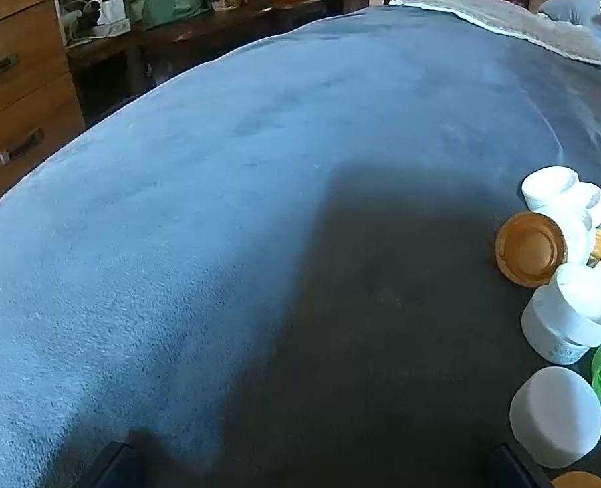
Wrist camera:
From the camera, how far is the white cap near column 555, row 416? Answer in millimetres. 95
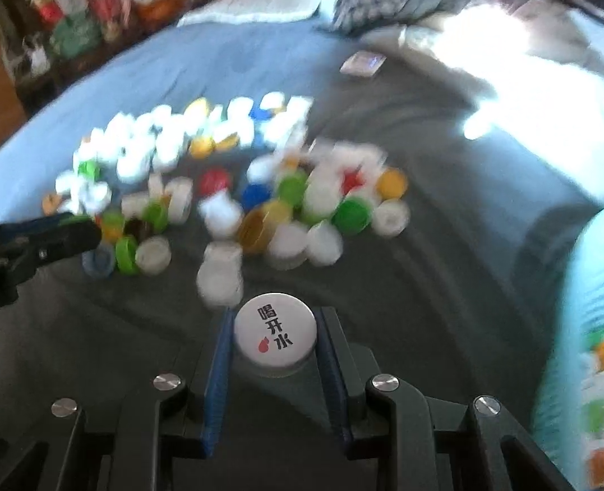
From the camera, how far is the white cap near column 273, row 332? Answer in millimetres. 112
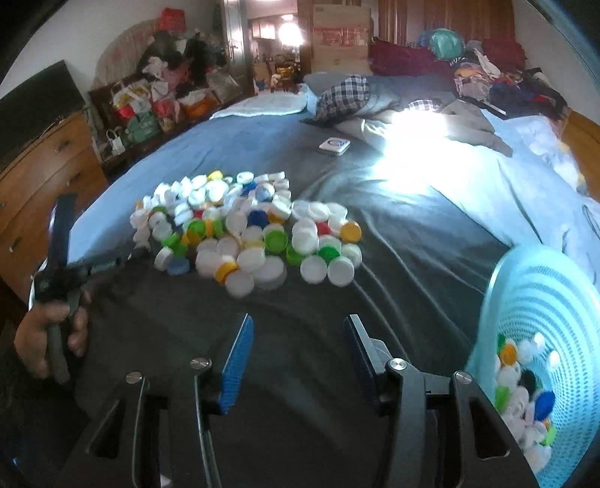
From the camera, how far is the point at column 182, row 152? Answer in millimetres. 568
